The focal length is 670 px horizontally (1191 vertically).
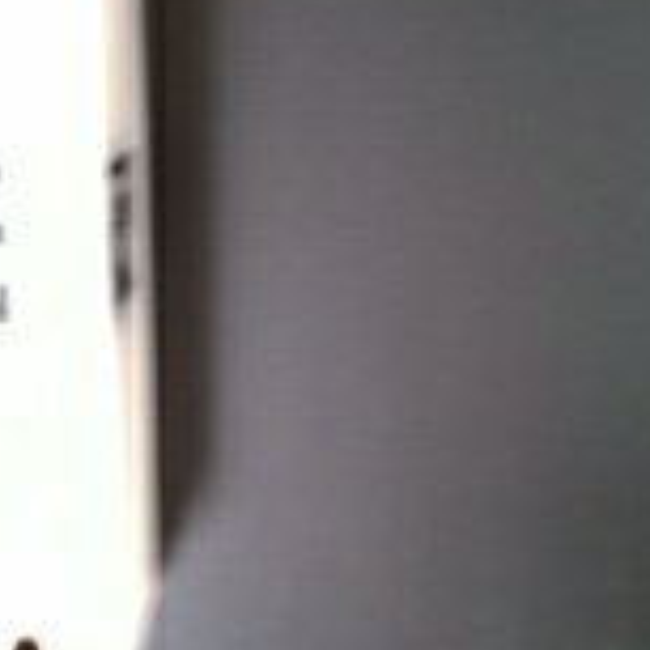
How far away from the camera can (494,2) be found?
0.163m

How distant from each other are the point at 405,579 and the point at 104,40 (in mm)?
110

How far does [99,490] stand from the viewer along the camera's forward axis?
161 mm

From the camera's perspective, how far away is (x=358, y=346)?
0.177 metres

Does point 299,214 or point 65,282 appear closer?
point 65,282

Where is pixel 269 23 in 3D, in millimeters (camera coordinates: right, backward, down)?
(-13, -165, -42)

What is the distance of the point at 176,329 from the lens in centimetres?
17.8

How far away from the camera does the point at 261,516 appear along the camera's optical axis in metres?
0.186

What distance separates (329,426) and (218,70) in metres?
0.059

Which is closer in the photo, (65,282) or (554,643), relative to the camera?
(65,282)

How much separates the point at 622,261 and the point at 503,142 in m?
0.036

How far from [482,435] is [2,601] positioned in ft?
0.406

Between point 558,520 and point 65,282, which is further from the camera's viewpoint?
point 558,520

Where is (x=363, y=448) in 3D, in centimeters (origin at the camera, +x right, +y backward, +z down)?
(1.0, -18.1, 1.9)

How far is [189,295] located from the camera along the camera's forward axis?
177mm

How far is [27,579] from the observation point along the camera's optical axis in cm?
16.5

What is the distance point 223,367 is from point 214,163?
31mm

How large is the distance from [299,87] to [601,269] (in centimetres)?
8.2

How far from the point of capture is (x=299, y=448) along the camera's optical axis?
0.597 ft

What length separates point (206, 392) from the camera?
181 mm

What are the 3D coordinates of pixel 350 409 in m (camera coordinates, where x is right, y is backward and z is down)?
(0.007, -0.180, 0.013)
